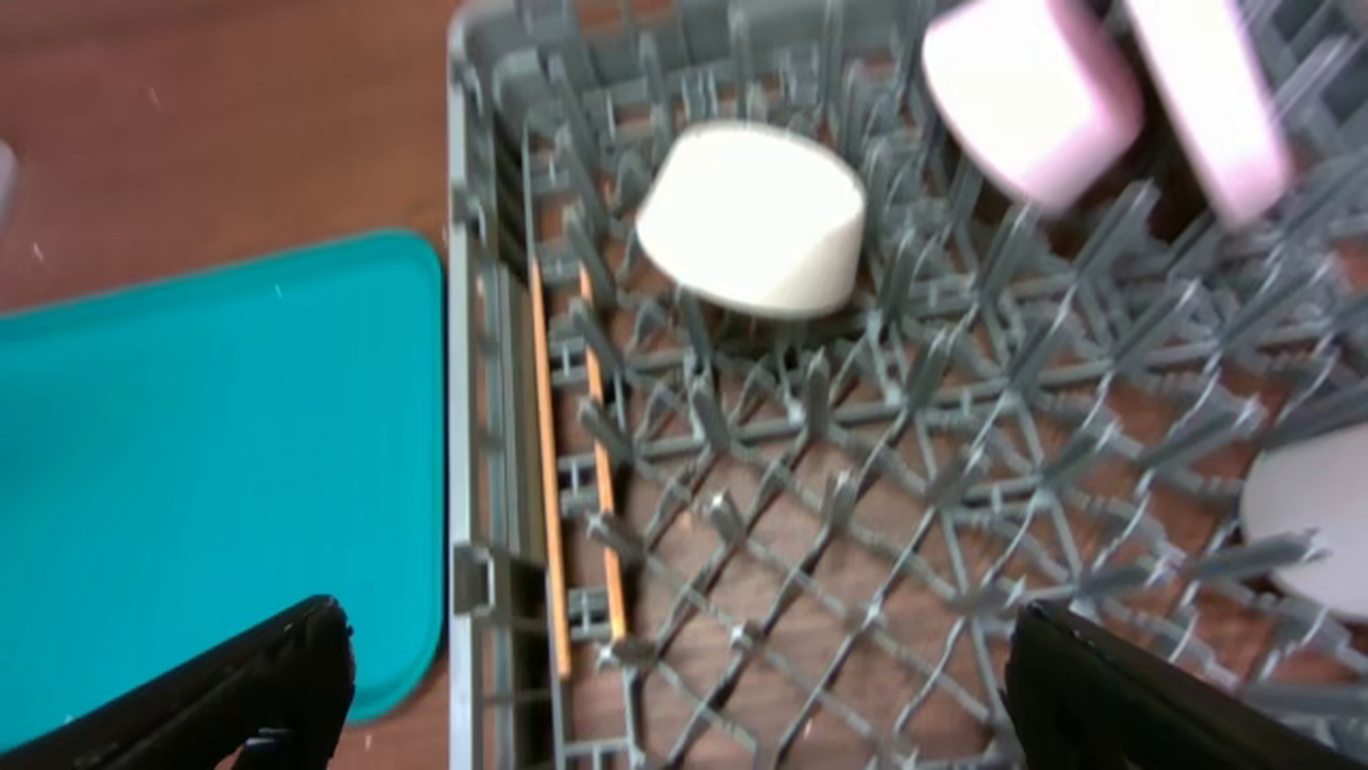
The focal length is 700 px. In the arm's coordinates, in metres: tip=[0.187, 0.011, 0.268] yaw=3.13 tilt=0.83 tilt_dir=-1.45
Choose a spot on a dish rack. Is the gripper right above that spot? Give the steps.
Dish rack: pixel (980, 469)
Spot straight below the gripper: (761, 662)
Offset right in the picture ≈ 0.100 m
Offset up in the picture ≈ 0.076 m
Picture right, in the arm's axes = (cos(yaw), sin(yaw)) = (cos(3.13), sin(3.13)) = (-1.000, 0.012)
Picture up, in the arm's axes = (-sin(yaw), cos(yaw)) = (-0.012, -1.000)
Move = offset right × picture right + offset up × picture up = 0.100 × (-1.000, 0.012) + 0.076 × (-0.012, -1.000) = (-0.101, -0.075) m
Goal = tip + move = (0.187, 0.011) + (-0.101, -0.075) = (0.086, -0.064) m
Distance to move = √((-0.101)² + (-0.075)²) = 0.126 m
Lined up (within 0.02 m)? 0.126 ≥ 0.02, so no
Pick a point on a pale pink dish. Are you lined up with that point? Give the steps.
Pale pink dish: pixel (1029, 75)
Spot straight below the gripper: (761, 662)
Offset right in the picture ≈ 0.134 m
Offset up in the picture ≈ 0.240 m
Picture right, in the arm's axes = (cos(yaw), sin(yaw)) = (cos(3.13), sin(3.13)) = (-1.000, 0.012)
Picture up, in the arm's axes = (-sin(yaw), cos(yaw)) = (-0.012, -1.000)
Move = offset right × picture right + offset up × picture up = 0.134 × (-1.000, 0.012) + 0.240 × (-0.012, -1.000) = (-0.137, -0.238) m
Goal = tip + move = (0.187, 0.011) + (-0.137, -0.238) = (0.050, -0.227) m
Distance to move = √((-0.137)² + (-0.238)²) = 0.275 m
Lined up (within 0.02 m)? 0.275 ≥ 0.02, so no
